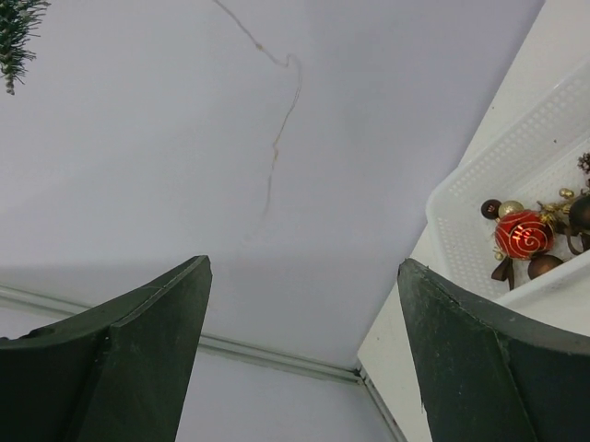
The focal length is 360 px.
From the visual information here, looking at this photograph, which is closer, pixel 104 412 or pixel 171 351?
pixel 104 412

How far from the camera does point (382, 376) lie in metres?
0.78

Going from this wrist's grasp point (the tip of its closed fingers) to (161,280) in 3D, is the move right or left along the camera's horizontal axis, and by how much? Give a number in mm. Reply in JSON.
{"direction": "left", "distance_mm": 45}

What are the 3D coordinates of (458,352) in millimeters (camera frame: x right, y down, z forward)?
(39, 32, 89)

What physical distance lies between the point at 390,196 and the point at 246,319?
418mm

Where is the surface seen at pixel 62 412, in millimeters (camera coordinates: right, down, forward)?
(-42, 34, 63)

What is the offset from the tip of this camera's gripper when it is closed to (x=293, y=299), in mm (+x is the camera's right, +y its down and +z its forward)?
(-15, 157, 665)

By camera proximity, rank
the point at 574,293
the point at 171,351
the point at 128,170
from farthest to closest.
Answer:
the point at 128,170
the point at 574,293
the point at 171,351

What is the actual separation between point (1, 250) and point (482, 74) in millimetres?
1002

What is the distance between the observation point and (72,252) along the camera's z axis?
0.67 metres

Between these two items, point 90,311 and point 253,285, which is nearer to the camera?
point 90,311

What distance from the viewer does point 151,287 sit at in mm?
106

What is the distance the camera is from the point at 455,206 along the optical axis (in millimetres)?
666

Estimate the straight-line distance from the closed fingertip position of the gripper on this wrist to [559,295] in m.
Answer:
0.52

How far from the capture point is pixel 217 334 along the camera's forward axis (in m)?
0.79

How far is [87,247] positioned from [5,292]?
156 millimetres

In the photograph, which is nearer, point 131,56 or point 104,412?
point 104,412

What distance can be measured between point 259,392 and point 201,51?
660mm

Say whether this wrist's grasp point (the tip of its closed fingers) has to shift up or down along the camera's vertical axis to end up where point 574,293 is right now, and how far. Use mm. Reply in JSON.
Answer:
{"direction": "down", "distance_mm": 80}

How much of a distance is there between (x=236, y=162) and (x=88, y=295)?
0.39m

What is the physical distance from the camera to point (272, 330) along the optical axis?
823 millimetres

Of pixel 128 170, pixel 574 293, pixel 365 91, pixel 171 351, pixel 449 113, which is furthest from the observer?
pixel 449 113

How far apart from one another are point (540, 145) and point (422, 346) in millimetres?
592

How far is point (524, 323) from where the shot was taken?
8.6 cm

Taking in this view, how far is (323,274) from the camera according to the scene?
0.81 m

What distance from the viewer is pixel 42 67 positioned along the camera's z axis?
57.9 centimetres

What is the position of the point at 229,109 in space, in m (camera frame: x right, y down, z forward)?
(-0.131, -0.208, 0.666)
